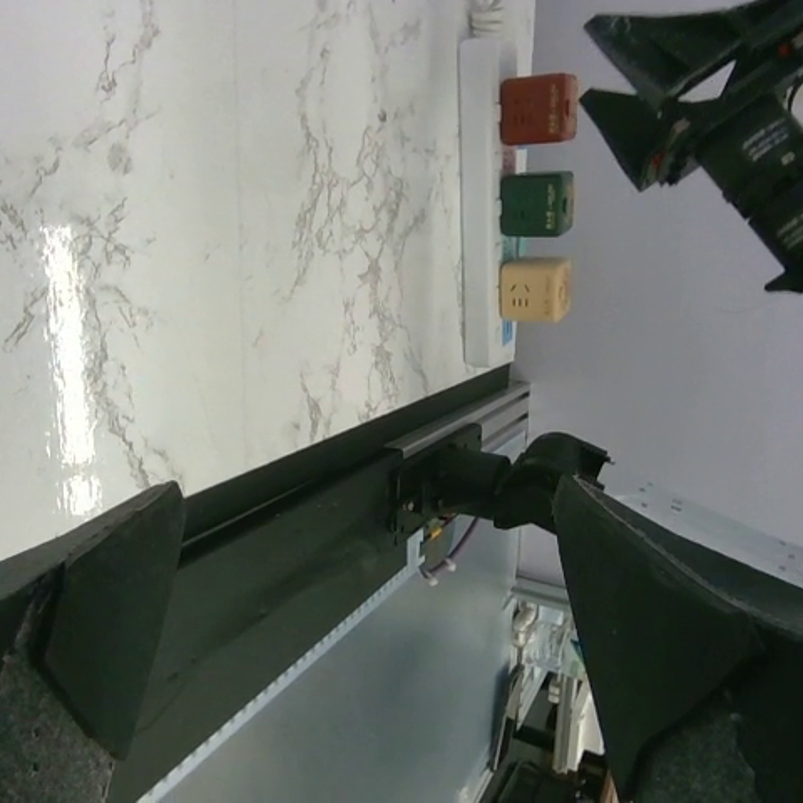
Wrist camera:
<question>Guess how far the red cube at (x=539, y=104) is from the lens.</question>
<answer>Approx. 578 mm</answer>
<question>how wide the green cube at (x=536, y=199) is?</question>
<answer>Approx. 65 mm</answer>
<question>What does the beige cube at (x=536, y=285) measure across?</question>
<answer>Approx. 67 mm</answer>
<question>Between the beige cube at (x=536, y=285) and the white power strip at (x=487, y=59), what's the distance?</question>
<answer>Approx. 207 mm</answer>
